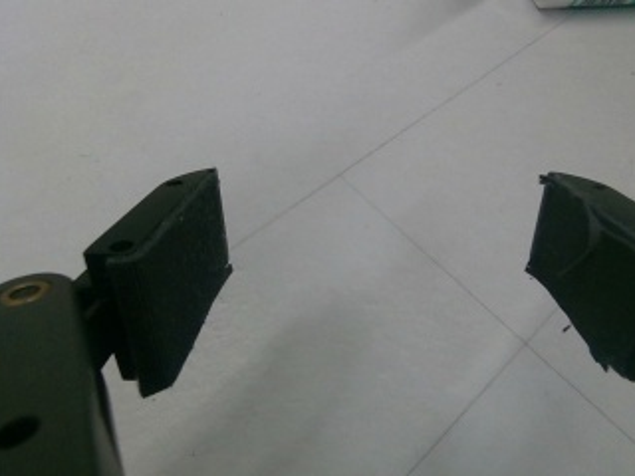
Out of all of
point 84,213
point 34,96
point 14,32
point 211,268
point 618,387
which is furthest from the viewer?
point 14,32

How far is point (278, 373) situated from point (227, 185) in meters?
0.076

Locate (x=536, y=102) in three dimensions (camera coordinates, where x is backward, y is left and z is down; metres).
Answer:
(-0.190, -0.101, -0.062)

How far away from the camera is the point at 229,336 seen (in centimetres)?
13.9

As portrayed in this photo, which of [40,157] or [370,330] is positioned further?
[40,157]

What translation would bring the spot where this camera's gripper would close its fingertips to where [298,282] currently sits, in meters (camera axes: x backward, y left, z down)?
(-0.041, 0.019, 0.020)

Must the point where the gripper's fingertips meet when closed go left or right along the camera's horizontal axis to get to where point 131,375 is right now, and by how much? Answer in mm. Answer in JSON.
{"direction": "left", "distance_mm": 47}

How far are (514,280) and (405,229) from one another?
0.042 metres

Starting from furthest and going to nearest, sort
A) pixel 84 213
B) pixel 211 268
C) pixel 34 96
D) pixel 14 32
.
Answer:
1. pixel 14 32
2. pixel 34 96
3. pixel 84 213
4. pixel 211 268

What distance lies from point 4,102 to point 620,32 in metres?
0.300

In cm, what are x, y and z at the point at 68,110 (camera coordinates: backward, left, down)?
(-19.4, 10.7, -5.5)

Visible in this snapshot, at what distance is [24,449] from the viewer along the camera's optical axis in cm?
4.9

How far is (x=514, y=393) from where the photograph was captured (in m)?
0.126

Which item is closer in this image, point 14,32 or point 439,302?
point 439,302

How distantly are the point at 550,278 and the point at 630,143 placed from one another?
0.409 feet

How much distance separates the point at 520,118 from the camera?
7.29 inches

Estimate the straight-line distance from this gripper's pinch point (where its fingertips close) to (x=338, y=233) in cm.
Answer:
5.1

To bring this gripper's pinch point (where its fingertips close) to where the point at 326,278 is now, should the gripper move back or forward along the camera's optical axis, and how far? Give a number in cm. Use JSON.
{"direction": "forward", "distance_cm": 4.1}

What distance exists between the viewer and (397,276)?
0.148 m

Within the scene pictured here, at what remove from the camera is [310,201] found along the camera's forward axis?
0.165m

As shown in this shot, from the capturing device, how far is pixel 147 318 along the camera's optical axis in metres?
0.077

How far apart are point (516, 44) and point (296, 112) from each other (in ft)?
0.396

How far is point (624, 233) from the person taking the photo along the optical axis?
0.073m

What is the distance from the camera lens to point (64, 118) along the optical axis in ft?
0.628

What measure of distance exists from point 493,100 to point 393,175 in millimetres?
66

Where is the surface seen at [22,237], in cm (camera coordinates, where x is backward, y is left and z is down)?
(-16.1, 10.4, 0.0)

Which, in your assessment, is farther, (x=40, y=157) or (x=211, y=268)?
(x=40, y=157)
